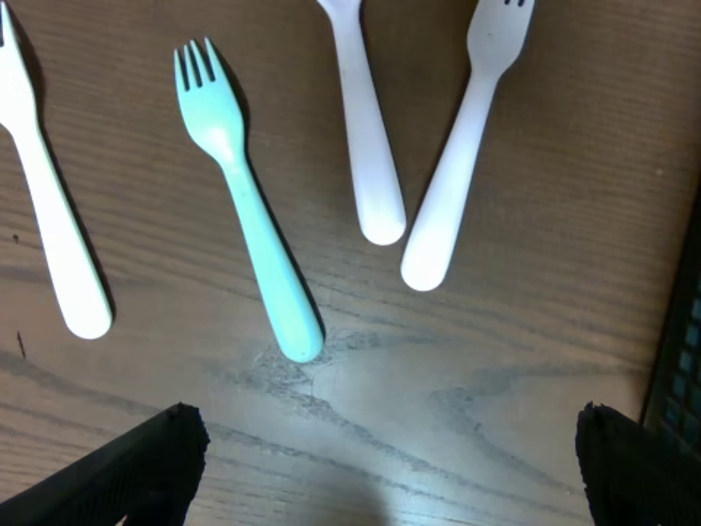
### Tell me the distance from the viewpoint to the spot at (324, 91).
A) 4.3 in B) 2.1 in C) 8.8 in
C)

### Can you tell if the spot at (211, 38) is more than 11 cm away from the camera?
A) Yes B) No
A)

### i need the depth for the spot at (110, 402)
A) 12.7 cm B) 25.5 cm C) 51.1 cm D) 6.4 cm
B)

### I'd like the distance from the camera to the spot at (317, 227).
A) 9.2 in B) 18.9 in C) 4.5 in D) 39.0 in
A)

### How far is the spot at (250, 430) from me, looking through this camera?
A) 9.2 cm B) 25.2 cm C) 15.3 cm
B)

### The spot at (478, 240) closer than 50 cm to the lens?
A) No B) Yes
B)

